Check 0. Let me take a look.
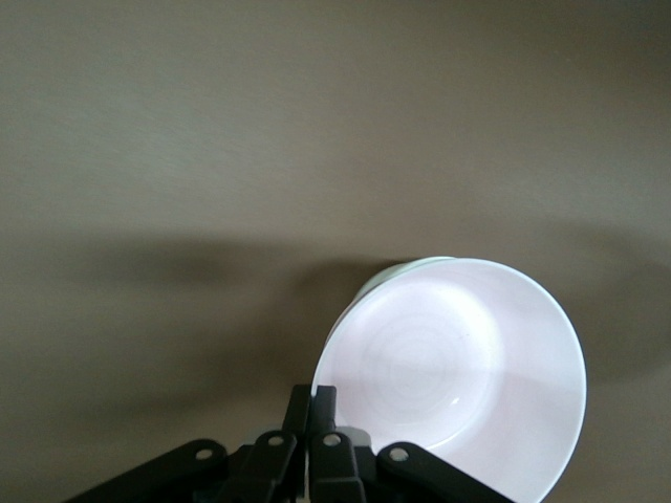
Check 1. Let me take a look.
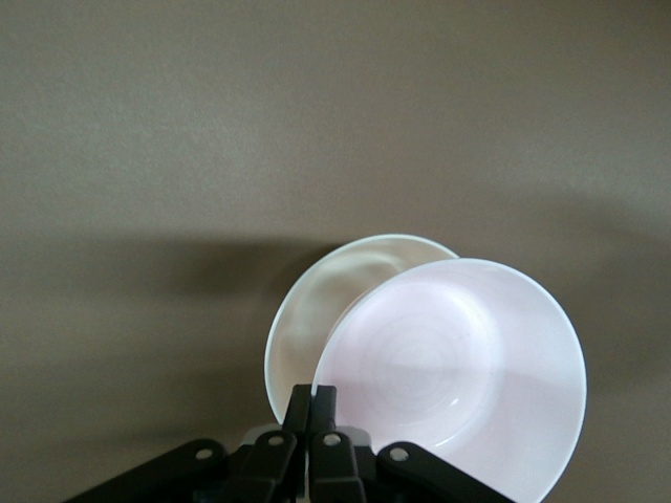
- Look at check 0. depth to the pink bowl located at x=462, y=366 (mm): 200
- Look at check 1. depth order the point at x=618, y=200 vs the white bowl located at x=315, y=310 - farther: point at x=618, y=200
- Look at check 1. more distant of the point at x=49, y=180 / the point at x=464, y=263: point at x=49, y=180
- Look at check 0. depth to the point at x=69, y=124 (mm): 230
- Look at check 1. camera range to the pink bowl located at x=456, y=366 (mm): 197
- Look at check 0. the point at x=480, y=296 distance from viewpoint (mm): 187
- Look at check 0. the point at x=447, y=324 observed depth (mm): 198
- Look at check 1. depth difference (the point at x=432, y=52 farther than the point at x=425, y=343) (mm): 34
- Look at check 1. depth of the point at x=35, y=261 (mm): 190
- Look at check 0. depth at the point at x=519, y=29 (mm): 305
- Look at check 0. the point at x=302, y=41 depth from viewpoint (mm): 261
